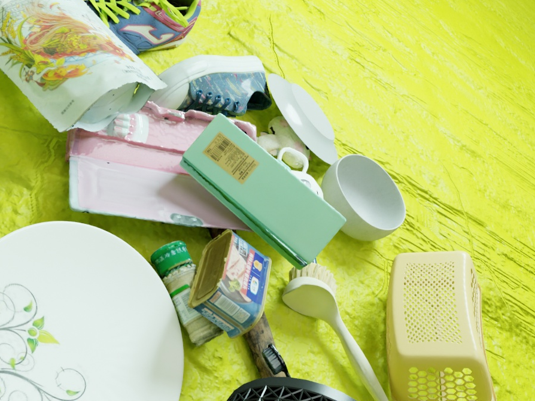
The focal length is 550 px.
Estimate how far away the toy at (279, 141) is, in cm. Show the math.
Endpoints: (268, 122), (309, 157)
Physical size ≈ 8.0 cm
Apparent size = √((309 - 268)² + (157 - 122)²) = 54 px
Distance from the camera = focal length · physical size / apparent size = 550 · 8.0 / 54 = 81.5 cm
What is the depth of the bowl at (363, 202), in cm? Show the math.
Endpoints: (343, 156), (385, 237)
Physical size ≈ 13.5 cm
Apparent size = √((385 - 343)² + (237 - 156)²) = 91 px
Distance from the camera = focal length · physical size / apparent size = 550 · 13.5 / 91 = 81.6 cm
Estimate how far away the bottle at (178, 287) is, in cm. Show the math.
Endpoints: (164, 245), (210, 340)
Physical size ≈ 11.3 cm
Apparent size = √((210 - 164)² + (340 - 245)²) = 106 px
Distance from the camera = focal length · physical size / apparent size = 550 · 11.3 / 106 = 58.6 cm
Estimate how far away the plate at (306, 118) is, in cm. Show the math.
Endpoints: (270, 73), (336, 160)
Physical size ≈ 17.0 cm
Apparent size = √((336 - 270)² + (160 - 73)²) = 109 px
Distance from the camera = focal length · physical size / apparent size = 550 · 17.0 / 109 = 85.8 cm
